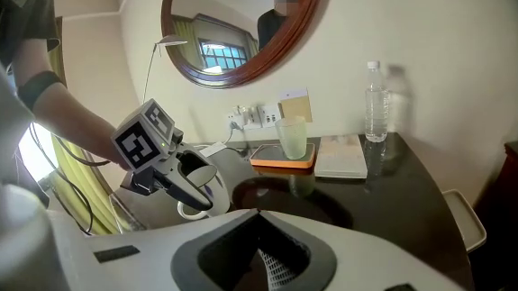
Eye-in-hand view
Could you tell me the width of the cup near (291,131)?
0.067 metres

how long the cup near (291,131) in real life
0.116 metres

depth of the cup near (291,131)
0.311 metres

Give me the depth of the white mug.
0.233 metres

